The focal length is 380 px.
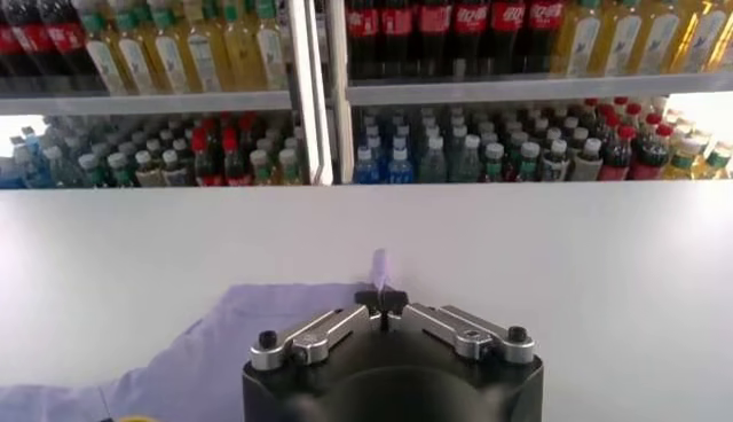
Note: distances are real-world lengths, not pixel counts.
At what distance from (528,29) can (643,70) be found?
25.1cm

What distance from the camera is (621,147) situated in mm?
840

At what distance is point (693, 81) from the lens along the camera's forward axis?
28.33 inches

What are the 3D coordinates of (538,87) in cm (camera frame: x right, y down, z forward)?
(33.1, -24.6, 73.4)

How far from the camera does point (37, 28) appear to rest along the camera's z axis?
0.767 m

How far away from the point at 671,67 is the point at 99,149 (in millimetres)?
1300

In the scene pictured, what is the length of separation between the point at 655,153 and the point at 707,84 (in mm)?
159

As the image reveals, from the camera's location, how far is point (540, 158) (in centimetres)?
87.0

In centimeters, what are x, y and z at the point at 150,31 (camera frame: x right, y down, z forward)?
(-45.8, -37.7, 77.4)

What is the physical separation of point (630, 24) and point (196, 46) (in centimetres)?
85.2

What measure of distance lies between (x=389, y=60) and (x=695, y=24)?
0.583m

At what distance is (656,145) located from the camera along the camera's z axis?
84.0 cm

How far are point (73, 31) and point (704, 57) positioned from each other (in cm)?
127.1

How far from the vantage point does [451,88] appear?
0.734 meters

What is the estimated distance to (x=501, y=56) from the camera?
2.487ft

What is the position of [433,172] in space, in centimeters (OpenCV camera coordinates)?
(14.7, -9.4, 87.7)

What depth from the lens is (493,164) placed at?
852 millimetres

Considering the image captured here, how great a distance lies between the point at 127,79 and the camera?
82.0 centimetres
